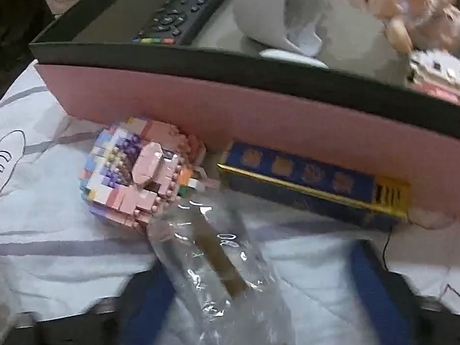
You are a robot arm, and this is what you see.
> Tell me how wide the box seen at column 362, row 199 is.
Approx. 0.8 inches
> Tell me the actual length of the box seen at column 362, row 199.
Approx. 3.1 inches
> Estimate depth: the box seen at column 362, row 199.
Approx. 4.4 inches
